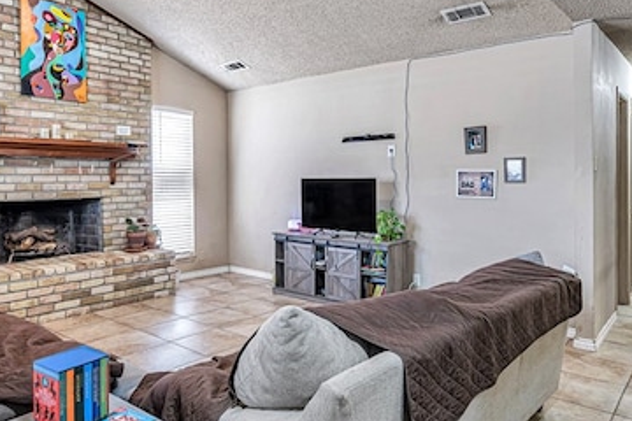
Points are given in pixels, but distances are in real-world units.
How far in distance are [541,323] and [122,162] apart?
15.3 ft

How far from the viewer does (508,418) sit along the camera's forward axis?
7.75 feet

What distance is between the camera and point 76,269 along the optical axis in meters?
4.73

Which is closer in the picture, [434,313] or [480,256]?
[434,313]

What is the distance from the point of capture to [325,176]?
5863 mm

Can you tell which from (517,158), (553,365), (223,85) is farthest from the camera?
(223,85)

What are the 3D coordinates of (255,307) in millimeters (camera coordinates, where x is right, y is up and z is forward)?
(-605, -949, 5069)

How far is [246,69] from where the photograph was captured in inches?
232

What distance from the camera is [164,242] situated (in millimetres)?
6153

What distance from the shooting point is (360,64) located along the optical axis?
17.6ft

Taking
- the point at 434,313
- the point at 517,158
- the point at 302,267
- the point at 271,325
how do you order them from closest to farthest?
the point at 271,325, the point at 434,313, the point at 517,158, the point at 302,267

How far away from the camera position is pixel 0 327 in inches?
99.4

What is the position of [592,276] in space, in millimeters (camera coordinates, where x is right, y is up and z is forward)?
(2044, -478, 3874)

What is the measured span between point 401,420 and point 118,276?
412 cm

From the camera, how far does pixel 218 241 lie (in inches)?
268

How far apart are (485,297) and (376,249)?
266cm

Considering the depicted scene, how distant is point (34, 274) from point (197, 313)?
4.81 ft

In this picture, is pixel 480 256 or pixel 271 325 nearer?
pixel 271 325

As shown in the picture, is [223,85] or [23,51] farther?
[223,85]

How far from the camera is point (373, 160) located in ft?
18.0

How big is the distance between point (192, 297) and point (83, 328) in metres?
1.29

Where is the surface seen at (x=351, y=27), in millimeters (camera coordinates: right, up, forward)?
(330, 1715, 4652)

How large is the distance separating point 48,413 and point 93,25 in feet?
15.9
